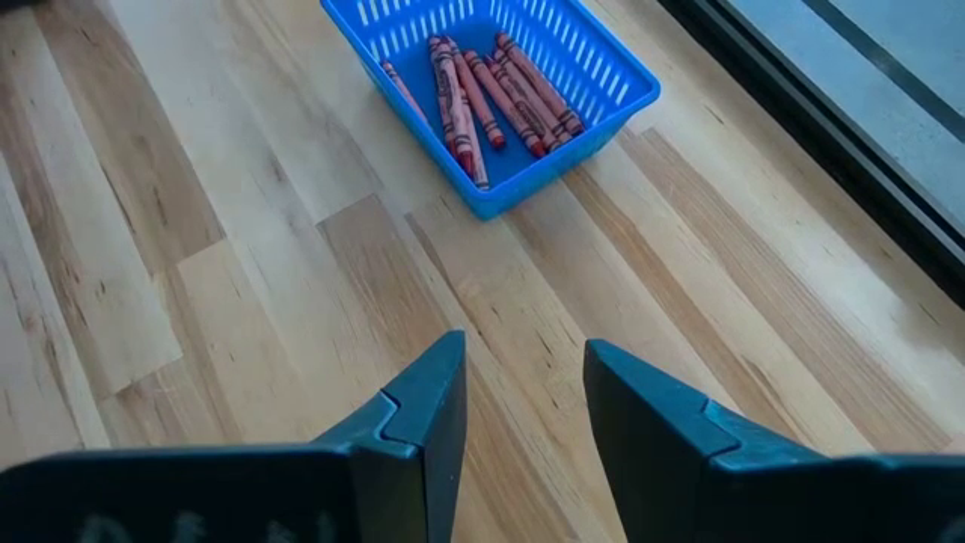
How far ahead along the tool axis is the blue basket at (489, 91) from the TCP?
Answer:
22.2 cm.
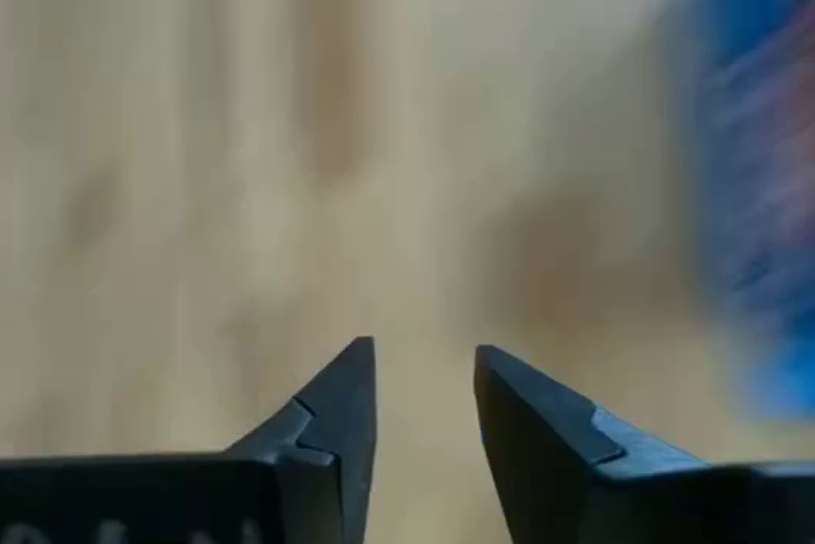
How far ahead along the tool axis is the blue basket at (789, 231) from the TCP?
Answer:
6.5 cm.
